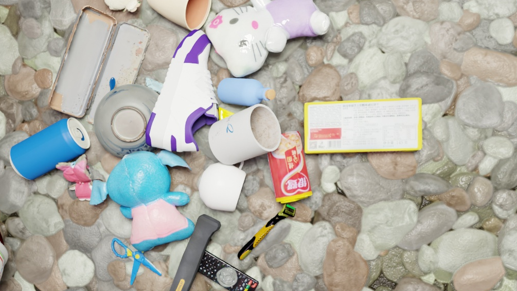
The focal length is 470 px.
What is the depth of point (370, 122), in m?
0.82
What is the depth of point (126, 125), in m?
0.88
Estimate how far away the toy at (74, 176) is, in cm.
95.7
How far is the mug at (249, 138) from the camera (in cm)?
83.6
